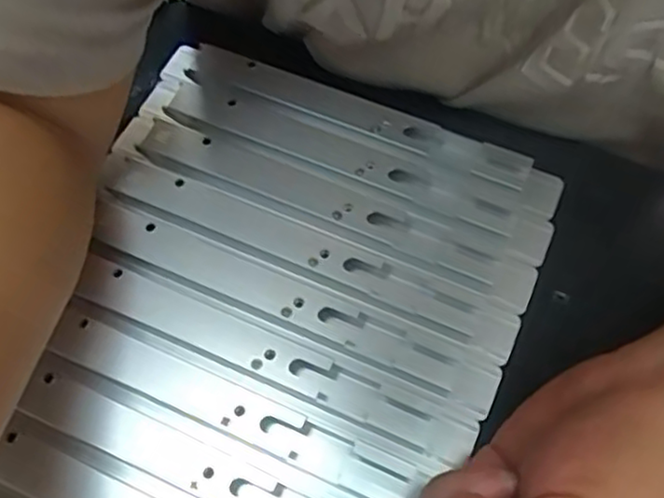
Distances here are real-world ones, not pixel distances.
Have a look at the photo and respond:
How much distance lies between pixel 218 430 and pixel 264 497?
0.032 meters

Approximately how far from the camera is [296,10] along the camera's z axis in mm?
316

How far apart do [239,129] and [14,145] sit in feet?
0.386

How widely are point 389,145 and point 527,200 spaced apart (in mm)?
73

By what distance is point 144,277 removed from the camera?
1.007ft

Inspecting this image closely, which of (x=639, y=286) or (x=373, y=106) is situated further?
(x=373, y=106)

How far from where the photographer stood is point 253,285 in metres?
0.301

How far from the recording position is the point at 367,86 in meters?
0.374

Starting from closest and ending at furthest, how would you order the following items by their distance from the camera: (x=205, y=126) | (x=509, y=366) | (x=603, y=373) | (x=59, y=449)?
(x=603, y=373), (x=59, y=449), (x=509, y=366), (x=205, y=126)

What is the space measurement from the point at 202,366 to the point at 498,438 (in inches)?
4.82

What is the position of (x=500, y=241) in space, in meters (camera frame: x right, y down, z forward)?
(0.079, -0.004, 0.319)

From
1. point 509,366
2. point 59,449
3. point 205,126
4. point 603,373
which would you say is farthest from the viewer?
point 205,126

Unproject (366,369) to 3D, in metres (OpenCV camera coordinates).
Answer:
(0.015, 0.051, 0.286)

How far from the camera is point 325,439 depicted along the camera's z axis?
0.276 metres

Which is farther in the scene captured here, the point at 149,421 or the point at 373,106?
the point at 373,106

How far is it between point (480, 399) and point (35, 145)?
20.7 centimetres

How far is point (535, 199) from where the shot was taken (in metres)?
0.330

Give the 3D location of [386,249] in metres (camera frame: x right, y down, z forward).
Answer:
(0.025, 0.000, 0.311)

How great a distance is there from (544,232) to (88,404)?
0.215 metres

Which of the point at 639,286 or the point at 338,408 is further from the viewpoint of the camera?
the point at 639,286

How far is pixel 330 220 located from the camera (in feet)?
1.033

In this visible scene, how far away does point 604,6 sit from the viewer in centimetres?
25.6

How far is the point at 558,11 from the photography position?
0.293 metres
